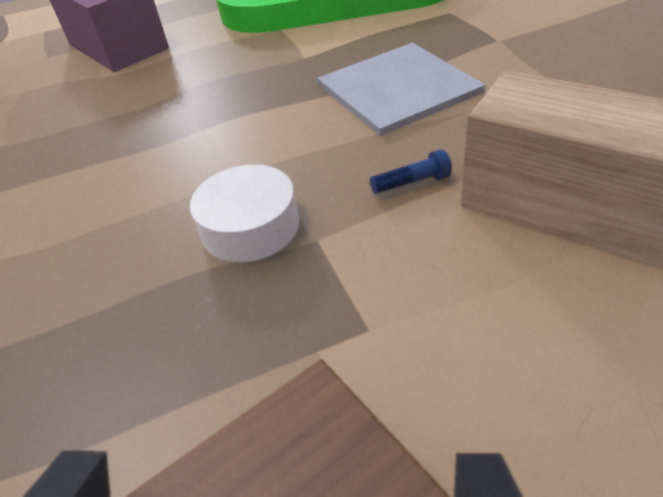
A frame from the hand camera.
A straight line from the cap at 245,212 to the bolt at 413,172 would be 7.2 centimeters long.
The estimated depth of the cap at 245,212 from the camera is 21.1 centimeters.
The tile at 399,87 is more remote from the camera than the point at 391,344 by 10.7 centimeters.
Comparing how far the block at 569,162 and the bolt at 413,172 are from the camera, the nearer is the block.
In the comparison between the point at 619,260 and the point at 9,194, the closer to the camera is the point at 619,260.
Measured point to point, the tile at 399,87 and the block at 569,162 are 12.6 centimeters apart.
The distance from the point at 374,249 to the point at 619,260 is 8.7 centimeters.
